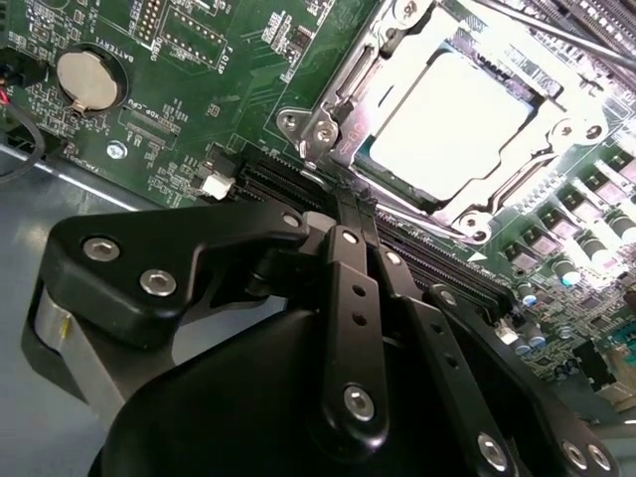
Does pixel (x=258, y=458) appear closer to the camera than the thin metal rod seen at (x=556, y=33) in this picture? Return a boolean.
true
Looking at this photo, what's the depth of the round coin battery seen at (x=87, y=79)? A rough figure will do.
13 centimetres
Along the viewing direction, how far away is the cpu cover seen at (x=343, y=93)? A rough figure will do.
13 centimetres
